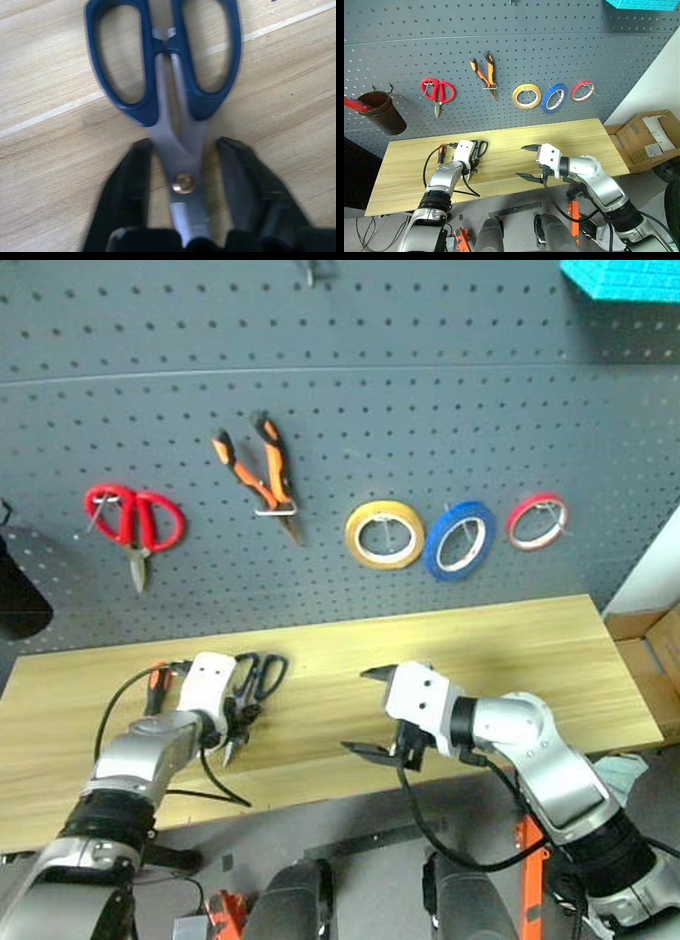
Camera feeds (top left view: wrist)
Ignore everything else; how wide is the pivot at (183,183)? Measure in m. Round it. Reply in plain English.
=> Side to side, the width of the pivot at (183,183) is about 0.01 m.
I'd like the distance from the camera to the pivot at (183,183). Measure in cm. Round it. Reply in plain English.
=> The pivot at (183,183) appears at a camera distance of 10 cm.
